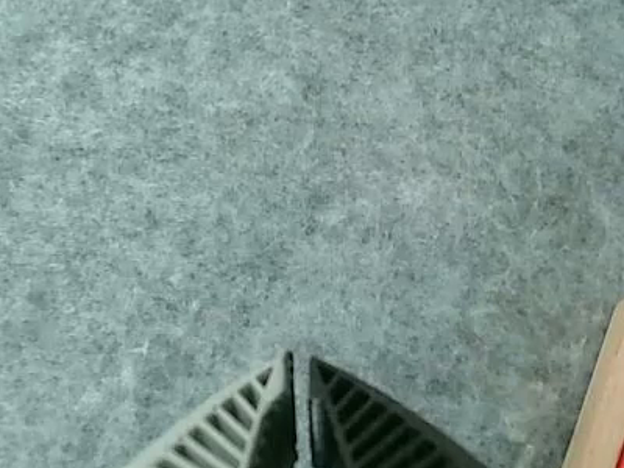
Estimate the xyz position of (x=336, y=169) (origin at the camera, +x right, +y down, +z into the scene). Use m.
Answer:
(0.007, -0.018, 0.201)

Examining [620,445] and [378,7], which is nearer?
[620,445]

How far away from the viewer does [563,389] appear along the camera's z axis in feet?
0.61

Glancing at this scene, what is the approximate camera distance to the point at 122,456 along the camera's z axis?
0.571 feet

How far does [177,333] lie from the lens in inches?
7.25

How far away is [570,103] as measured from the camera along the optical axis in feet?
0.70

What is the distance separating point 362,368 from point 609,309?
0.240 feet

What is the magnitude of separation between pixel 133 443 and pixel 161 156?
3.01 inches

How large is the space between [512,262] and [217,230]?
0.08 m

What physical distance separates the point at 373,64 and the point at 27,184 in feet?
0.33

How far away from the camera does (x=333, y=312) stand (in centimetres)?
18.8

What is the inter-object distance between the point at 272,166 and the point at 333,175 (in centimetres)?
1.7

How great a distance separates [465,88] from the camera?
0.696ft

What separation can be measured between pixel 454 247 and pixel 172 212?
0.256ft

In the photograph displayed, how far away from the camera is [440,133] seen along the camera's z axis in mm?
207

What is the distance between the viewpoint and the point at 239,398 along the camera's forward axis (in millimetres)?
114

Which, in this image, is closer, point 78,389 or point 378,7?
point 78,389

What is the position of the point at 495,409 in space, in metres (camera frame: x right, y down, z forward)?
(0.049, 0.047, 0.183)

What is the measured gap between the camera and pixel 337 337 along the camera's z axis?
0.19m

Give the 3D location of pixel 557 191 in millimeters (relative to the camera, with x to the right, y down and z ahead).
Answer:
(72, -13, 204)
